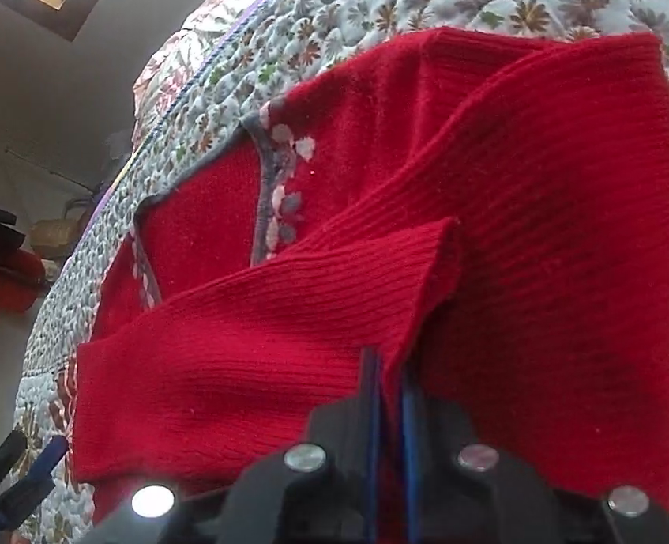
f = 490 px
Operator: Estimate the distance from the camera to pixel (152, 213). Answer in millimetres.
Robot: Around 300mm.
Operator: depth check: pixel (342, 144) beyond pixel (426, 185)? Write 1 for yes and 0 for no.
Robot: 1
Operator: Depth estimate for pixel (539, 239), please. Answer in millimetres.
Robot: Around 99mm.
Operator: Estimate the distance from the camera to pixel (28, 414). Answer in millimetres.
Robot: Around 551mm.
